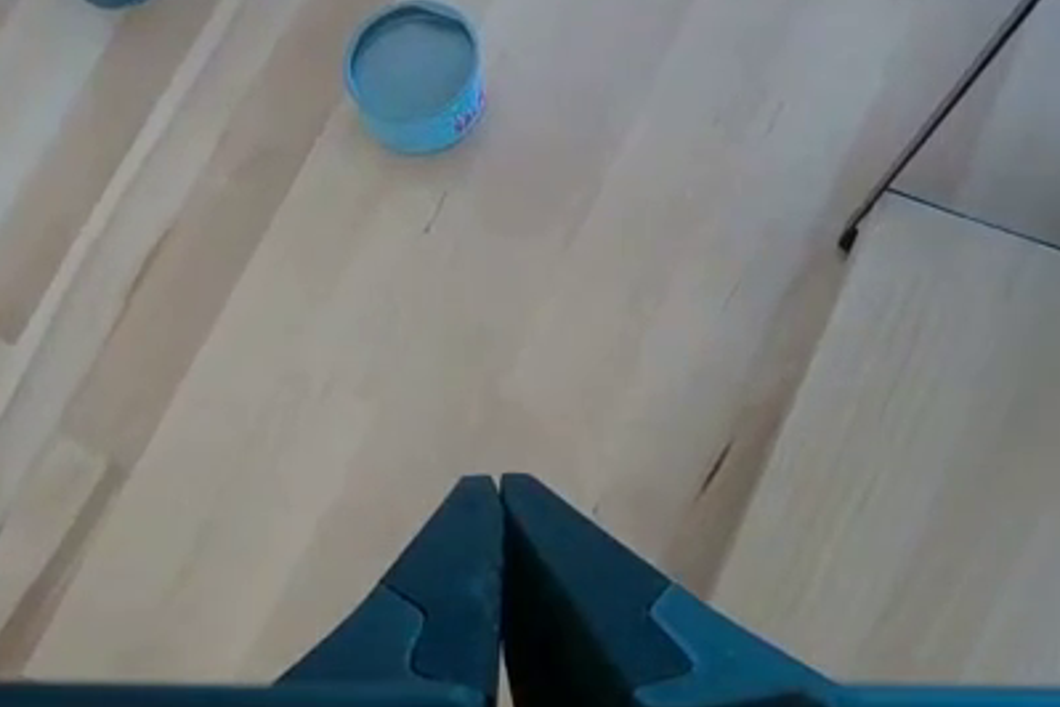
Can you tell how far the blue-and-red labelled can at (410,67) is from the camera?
~409 mm
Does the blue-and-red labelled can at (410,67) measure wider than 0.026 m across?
Yes
